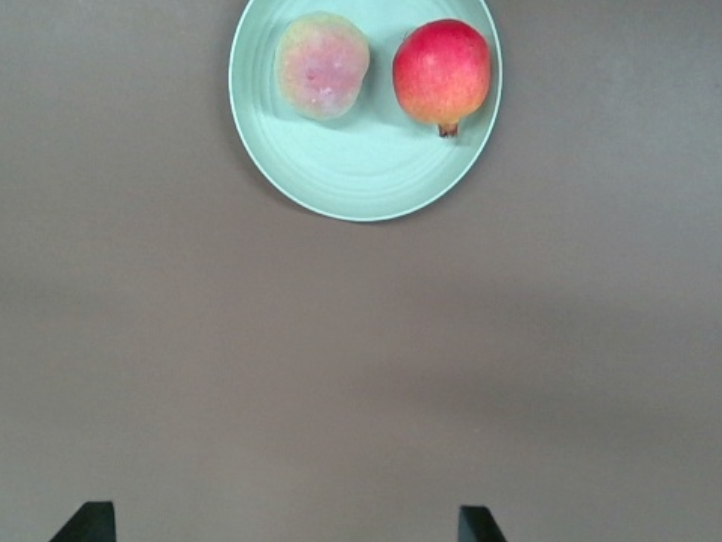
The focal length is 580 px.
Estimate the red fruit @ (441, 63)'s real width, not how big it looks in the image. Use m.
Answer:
I'd say 0.074 meters.
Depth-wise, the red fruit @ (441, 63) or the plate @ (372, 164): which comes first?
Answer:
Going with the red fruit.
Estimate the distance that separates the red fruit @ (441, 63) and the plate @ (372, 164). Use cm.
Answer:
The distance is about 11.4 centimeters.
